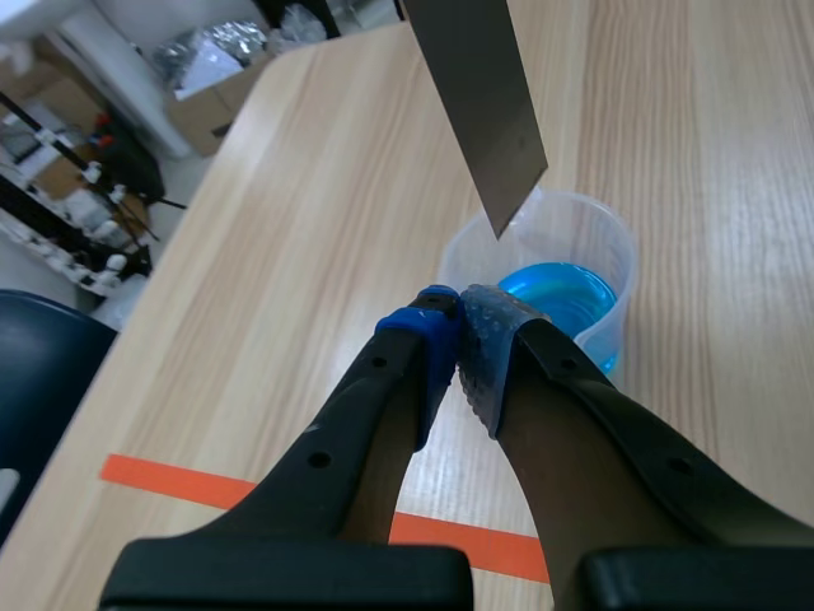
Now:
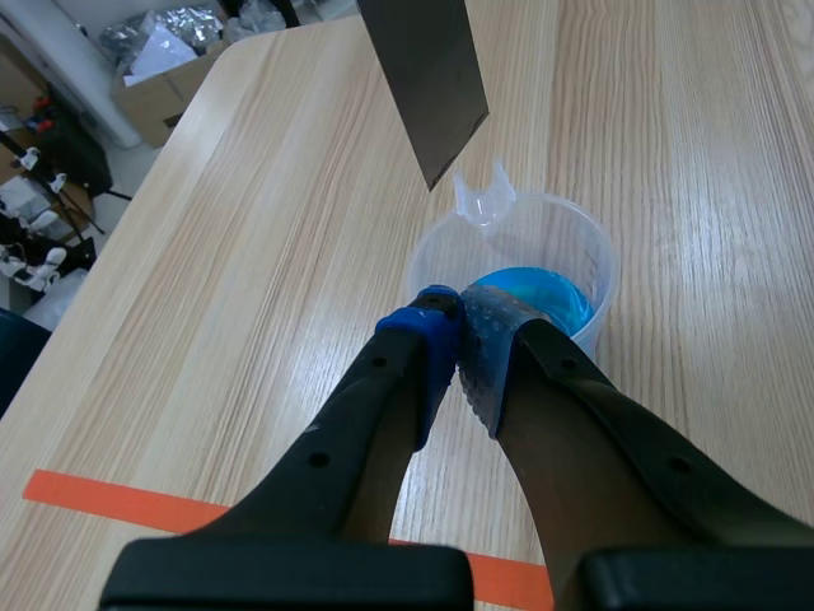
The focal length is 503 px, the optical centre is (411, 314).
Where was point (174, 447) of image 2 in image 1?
[230, 434]
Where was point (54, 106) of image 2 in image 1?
[112, 122]
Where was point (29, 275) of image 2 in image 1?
[93, 281]
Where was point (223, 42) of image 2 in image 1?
[266, 54]
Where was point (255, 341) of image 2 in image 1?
[301, 337]
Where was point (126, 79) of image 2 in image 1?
[177, 93]
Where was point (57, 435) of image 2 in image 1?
[127, 424]
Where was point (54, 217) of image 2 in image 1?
[114, 226]
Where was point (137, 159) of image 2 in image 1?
[188, 169]
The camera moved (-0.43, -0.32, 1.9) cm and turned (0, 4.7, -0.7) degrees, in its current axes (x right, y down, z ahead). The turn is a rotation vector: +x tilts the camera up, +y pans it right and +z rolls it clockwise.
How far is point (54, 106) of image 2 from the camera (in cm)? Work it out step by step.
Same point in image 1: (112, 122)
Lens distortion: small
With the camera's turn undone = (112, 122) rotated by (0, -4.7, 0.7) degrees = (56, 107)
Shift in x = 56 − 54 = 2 px, too small to triangulate
Depth by eye ≈ 194.4 cm
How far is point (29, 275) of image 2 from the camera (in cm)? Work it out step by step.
Same point in image 1: (93, 281)
Lens distortion: small
With the camera's turn undone = (93, 281) rotated by (0, -4.7, 0.7) degrees = (32, 275)
Shift in x = 32 − 29 = 3 px, too small to triangulate
Depth by eye ≈ 155.9 cm
